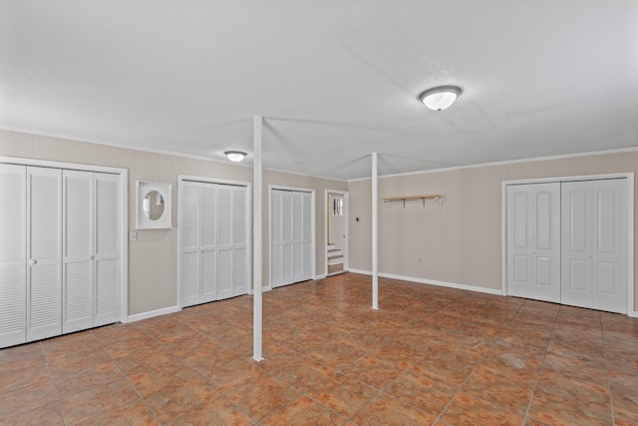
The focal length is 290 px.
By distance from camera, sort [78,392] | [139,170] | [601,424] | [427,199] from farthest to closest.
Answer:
[427,199], [139,170], [78,392], [601,424]

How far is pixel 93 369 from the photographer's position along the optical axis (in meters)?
2.90

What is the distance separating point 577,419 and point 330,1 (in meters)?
3.27

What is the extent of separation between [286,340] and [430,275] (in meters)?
4.10

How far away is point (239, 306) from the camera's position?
4.95 meters

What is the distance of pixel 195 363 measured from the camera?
3000 mm

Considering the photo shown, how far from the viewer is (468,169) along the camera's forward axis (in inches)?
236

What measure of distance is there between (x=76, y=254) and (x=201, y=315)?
1.85m

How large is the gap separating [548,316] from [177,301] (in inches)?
227

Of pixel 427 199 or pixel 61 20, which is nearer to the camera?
pixel 61 20

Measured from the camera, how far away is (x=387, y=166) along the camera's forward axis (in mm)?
6000

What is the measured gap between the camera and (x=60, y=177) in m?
3.68

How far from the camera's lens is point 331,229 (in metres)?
9.12

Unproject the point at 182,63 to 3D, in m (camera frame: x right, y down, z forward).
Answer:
(-0.95, -1.04, 2.02)

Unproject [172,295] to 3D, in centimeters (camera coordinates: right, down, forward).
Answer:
(-235, 133, 467)

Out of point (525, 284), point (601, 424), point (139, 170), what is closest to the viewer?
point (601, 424)

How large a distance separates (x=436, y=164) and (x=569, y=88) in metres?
3.43

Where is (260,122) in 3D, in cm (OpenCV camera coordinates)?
(-62, -96, 308)

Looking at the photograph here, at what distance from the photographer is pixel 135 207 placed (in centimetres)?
429

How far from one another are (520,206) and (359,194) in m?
3.59

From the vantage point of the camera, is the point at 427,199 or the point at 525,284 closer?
the point at 525,284

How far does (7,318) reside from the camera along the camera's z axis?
333cm

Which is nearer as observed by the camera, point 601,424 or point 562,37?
point 562,37
